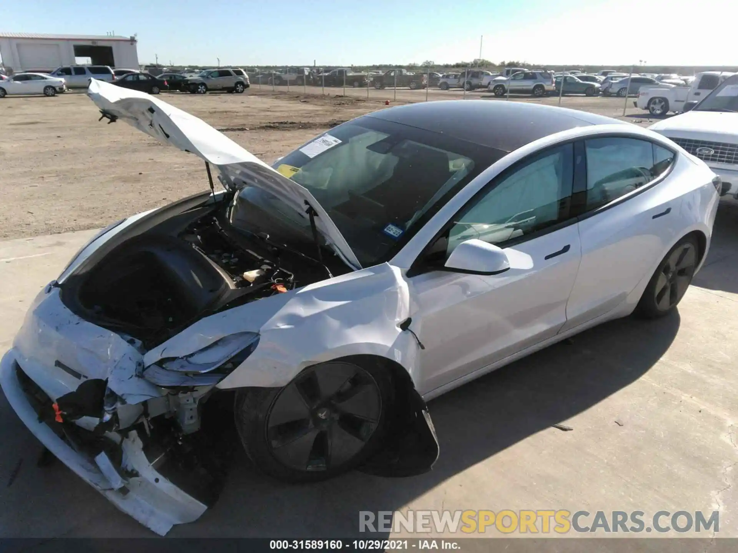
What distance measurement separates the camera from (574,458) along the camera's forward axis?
9.54 feet

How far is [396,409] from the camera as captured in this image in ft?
8.85

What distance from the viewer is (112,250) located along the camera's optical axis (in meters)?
3.11

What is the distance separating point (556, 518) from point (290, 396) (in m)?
1.37

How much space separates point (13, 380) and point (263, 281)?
136cm

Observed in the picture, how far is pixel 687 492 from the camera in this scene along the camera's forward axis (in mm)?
2703

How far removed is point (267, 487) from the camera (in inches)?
104

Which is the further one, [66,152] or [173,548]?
[66,152]

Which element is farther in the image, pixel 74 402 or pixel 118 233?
pixel 118 233

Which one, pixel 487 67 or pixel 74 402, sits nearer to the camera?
pixel 74 402

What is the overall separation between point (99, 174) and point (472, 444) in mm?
8682

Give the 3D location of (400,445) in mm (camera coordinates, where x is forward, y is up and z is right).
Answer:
(2572, -795, 149)

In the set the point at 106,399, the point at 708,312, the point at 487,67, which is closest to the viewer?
the point at 106,399

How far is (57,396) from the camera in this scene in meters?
2.41

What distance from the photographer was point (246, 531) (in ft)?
7.90

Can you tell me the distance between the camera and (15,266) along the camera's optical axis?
503 centimetres

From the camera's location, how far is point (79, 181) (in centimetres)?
888

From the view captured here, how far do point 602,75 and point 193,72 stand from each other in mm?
35506

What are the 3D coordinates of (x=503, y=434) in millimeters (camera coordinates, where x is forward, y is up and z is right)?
(3061, -888, 752)

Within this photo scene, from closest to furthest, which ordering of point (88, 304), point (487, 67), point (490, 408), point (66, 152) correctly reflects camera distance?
point (88, 304) < point (490, 408) < point (66, 152) < point (487, 67)

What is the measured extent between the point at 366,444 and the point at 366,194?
4.50 feet

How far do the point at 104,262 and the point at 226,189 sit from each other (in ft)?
3.01

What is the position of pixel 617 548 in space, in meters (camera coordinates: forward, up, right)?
(2.42, -1.20, 1.10)
